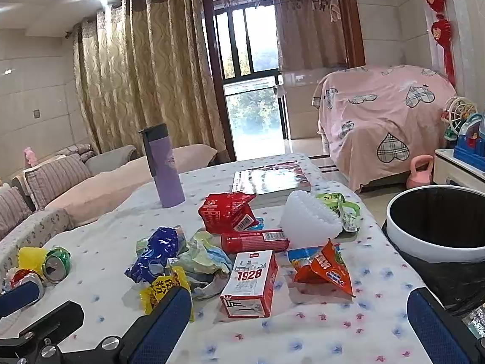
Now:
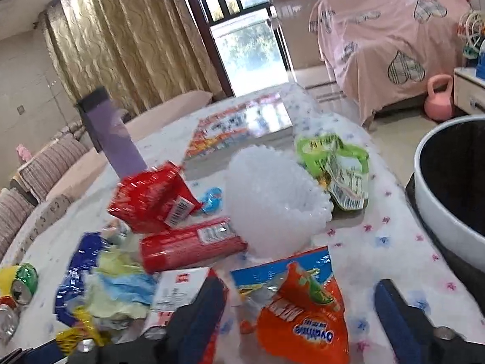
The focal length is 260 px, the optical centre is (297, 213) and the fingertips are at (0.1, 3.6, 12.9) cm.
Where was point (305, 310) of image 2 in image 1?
[332, 266]
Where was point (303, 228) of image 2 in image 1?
[328, 233]
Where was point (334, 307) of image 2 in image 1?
[344, 268]
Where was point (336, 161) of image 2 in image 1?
[342, 207]
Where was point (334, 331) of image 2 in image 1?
[343, 281]
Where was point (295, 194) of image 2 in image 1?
[325, 215]
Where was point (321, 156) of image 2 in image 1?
[332, 205]
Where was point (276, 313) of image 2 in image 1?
[319, 262]
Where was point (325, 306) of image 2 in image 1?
[341, 266]
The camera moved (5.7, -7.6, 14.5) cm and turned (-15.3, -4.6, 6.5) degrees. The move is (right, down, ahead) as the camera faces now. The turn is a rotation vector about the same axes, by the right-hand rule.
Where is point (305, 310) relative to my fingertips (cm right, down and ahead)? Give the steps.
Match in image 1: (332, 266)
Lens distortion: small
Corrected for the turn = (332, 266) rotated by (15.3, 4.6, -6.5) degrees = (355, 191)
Disparity in y = 191 - 310 = -119 px
Pixels from centre = 191 - 213 = -22 px
Depth = (focal length * move down - pixels from centre * move ahead) / disparity = (260 * (-7.6) - (-22) * 14.5) / (-119) = (-1976 - (-319)) / (-119) = -1657 / (-119) = 13.9 cm
Right of the camera ~ 0.5 cm
Down from the camera ~ 5.5 cm
Offset = (right, down, depth) - fingertips = (0.5, 5.5, 13.9) - (0.1, 3.6, 12.9) = (0.4, 1.9, 1.0) cm
If I closed now, would that point be between the fingertips? no
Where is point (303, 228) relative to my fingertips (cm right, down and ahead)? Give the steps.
Match in image 1: (328, 233)
Lens distortion: small
Corrected for the turn = (328, 233) rotated by (15.3, 4.6, -6.5) degrees = (348, 158)
Disparity in y = 158 - 228 = -70 px
Pixels from centre = 158 - 213 = -55 px
Depth = (focal length * move down - pixels from centre * move ahead) / disparity = (260 * (-7.6) - (-55) * 14.5) / (-70) = (-1976 - (-797.5)) / (-70) = -1178.5 / (-70) = 16.8 cm
Right of the camera = (x - centre x) * depth / focal length = (303 - 297) * 16.8 / 260 = 0.4 cm
Down from the camera = (y - centre y) * depth / focal length = (228 - 213) * 16.8 / 260 = 1.0 cm
Offset = (right, down, depth) - fingertips = (0.4, 1.0, 16.8) - (0.1, 3.6, 12.9) = (0.3, -2.6, 3.9) cm
If I closed now, would that point be between the fingertips? no
